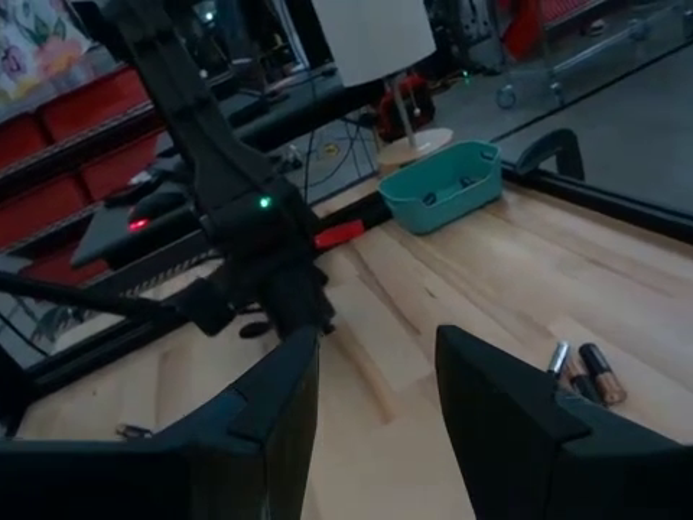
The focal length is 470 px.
Prompt: How much more depth does the spot at <106, 179> have than the spot at <428, 322>? (Unit: feet)
Response: 6.3 feet

Prompt: What's the depth of the spot at <661, 96> in this frame? (Unit: feet)
Response: 8.8 feet

Prompt: Camera distance of the spot at <560, 93>? (Unit: feet)
Response: 10.4 feet

Prompt: Need depth of the spot at <81, 176> from the camera. (Unit: feet)
Response: 7.8 feet

Prompt: Distance of the spot at <542, 39> from the lens? (Unit: feet)
Response: 10.1 feet

